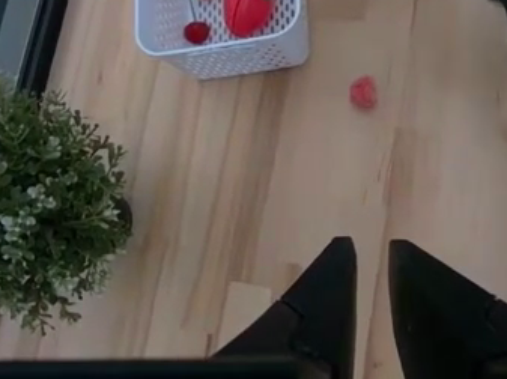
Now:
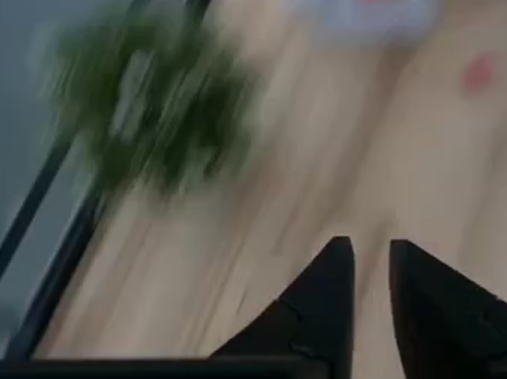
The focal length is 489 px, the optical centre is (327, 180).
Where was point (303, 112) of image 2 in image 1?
[186, 160]
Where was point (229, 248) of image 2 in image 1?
[135, 328]
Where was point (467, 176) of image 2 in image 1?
[369, 211]
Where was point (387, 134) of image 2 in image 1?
[280, 174]
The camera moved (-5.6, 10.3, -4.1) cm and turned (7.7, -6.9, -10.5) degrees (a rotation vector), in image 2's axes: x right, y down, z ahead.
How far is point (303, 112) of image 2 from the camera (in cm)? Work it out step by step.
In image 1: (186, 160)
Lens distortion: small
Without the rotation = (186, 160) rotated by (-7.7, 6.9, 10.5) degrees = (248, 206)
Parallax in y = 206 - 112 = 94 px
Pixels from centre = 206 - 180 = 26 px
Depth = (focal length * move down - pixels from centre * move ahead) / parallax = (489 * 10.3 - 26 * (-4.1)) / 94 = (5036.7 - (-106.6)) / 94 = 5143.3 / 94 = 54.7 cm
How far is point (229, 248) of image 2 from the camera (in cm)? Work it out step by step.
In image 1: (135, 328)
Lens distortion: small
Without the rotation = (135, 328) rotated by (-7.7, 6.9, 10.5) degrees = (164, 362)
Parallax in y = 362 - 248 = 114 px
Pixels from centre = 362 - 180 = 182 px
Depth = (focal length * move down - pixels from centre * move ahead) / parallax = (489 * 10.3 - 182 * (-4.1)) / 114 = (5036.7 - (-746.2)) / 114 = 5782.9 / 114 = 50.7 cm
